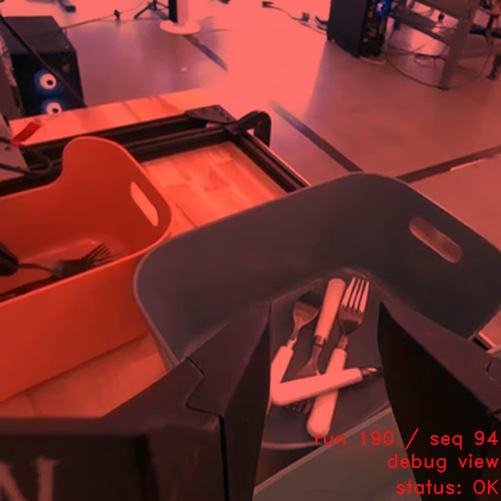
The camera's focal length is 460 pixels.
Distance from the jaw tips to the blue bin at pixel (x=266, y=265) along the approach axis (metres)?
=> Roughly 0.305 metres
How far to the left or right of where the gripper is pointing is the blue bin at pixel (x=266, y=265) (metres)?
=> Left: 0.035 metres
